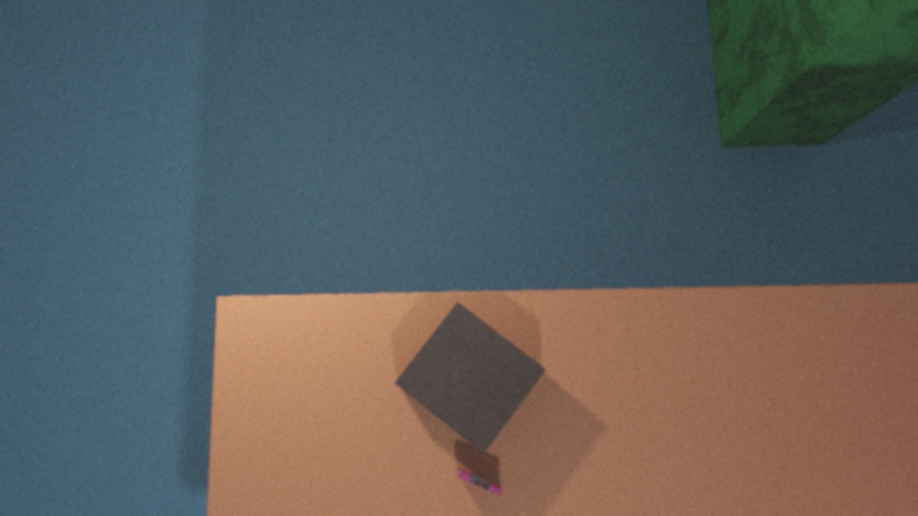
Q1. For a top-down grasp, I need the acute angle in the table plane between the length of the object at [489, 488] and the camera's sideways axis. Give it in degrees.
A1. About 23°

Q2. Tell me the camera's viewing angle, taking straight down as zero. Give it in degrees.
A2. About 11°

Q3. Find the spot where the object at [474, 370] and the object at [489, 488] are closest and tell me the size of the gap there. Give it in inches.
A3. About 1.2 in

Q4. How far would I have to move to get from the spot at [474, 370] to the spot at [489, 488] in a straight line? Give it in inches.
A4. About 5.4 in

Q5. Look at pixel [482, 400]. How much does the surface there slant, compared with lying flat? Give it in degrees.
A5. About 0°

